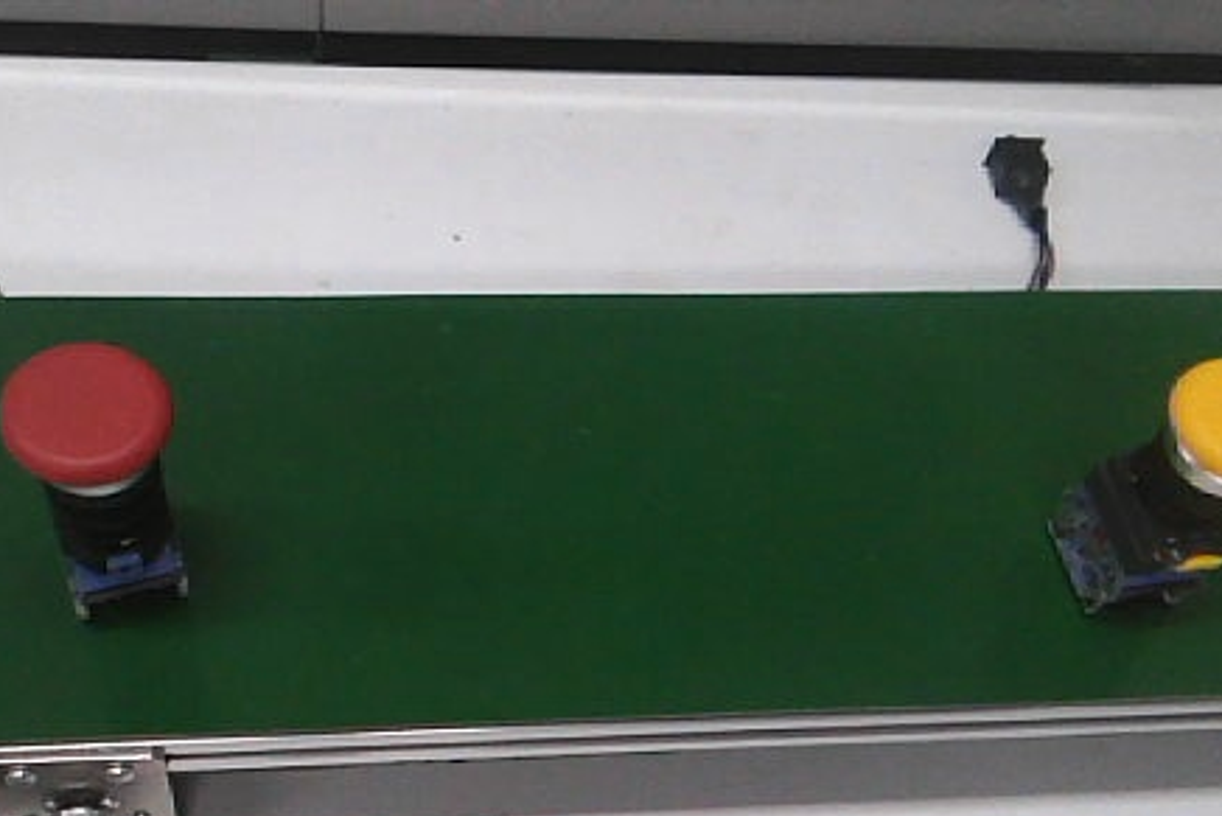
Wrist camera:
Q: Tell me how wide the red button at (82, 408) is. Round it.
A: About 4 cm.
